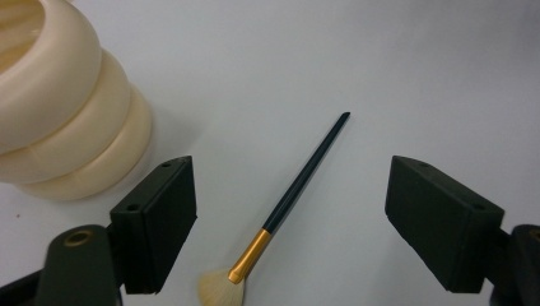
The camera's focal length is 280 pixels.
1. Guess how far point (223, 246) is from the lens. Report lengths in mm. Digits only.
171
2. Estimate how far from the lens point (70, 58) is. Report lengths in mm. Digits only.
133
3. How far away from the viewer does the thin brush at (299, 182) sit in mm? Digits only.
185
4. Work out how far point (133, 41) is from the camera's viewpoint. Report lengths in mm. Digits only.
268
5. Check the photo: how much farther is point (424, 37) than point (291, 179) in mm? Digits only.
57
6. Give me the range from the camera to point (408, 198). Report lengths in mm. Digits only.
89
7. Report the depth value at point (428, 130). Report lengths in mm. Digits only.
201
